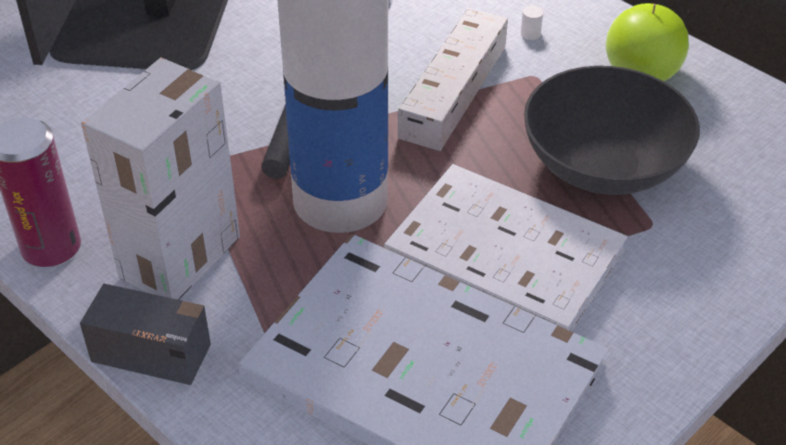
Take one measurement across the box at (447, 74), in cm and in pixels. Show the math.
Actual span ≈ 5.6 cm
Edge pixels: (429, 63), (476, 92)
Span in pixels = √((476 - 429)² + (92 - 63)²) = 55 px
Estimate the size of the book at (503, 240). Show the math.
Actual span ≈ 18.0 cm
Edge pixels: (419, 203), (601, 284)
Span in pixels = √((601 - 419)² + (284 - 203)²) = 199 px
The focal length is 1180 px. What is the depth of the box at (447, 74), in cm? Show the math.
Distance = focal length × actual span / span in pixels = 1180 × 5.6 / 55 = 120.1 cm
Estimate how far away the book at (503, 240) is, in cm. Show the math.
Distance = focal length × actual span / span in pixels = 1180 × 18.0 / 199 = 106.7 cm
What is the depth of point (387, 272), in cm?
100.3
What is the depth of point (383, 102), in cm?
98.6
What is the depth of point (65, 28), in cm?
126.0
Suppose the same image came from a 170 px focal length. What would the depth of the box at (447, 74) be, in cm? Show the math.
Distance = focal length × actual span / span in pixels = 170 × 5.6 / 55 = 17.3 cm
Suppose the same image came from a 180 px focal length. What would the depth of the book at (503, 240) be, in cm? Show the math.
Distance = focal length × actual span / span in pixels = 180 × 18.0 / 199 = 16.3 cm
